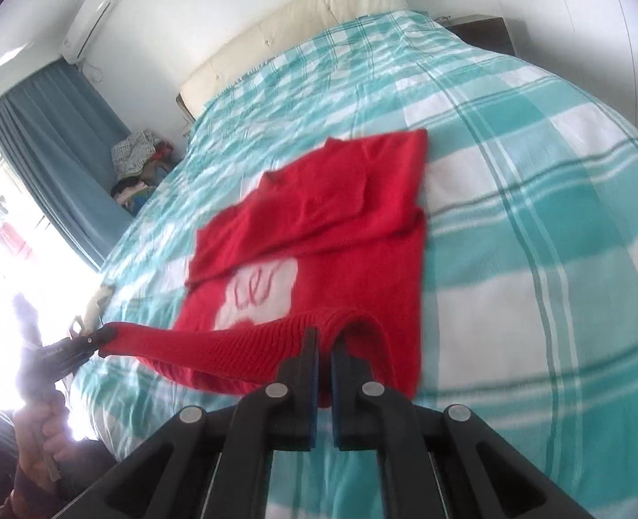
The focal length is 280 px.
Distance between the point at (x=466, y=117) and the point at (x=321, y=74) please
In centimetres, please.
99.2 centimetres
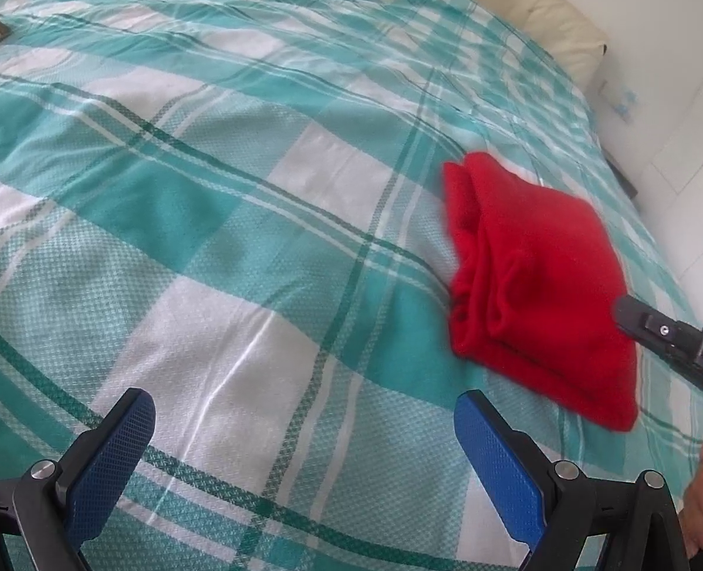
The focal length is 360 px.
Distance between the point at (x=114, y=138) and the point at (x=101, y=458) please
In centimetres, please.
21.4 centimetres
